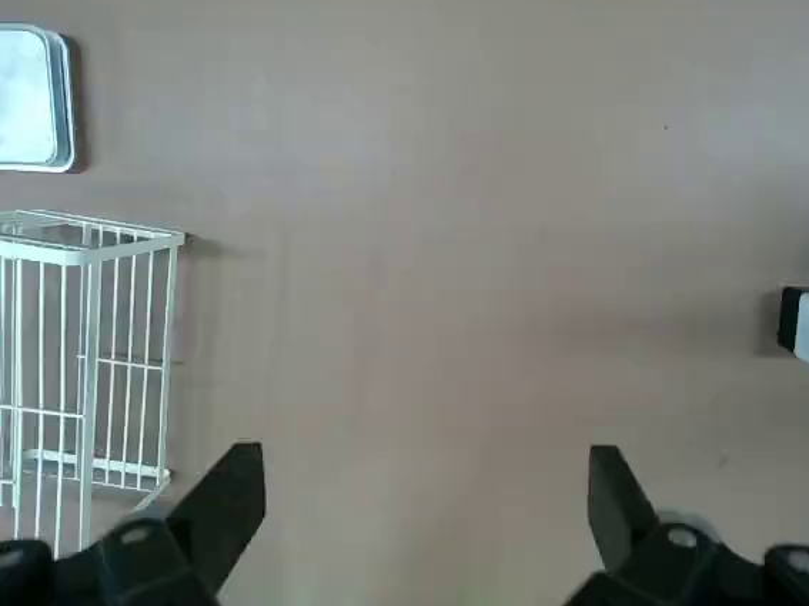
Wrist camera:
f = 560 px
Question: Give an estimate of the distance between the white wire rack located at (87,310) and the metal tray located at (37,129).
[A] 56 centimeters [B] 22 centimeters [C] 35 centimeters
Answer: B

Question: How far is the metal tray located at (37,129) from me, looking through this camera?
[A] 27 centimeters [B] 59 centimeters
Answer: B

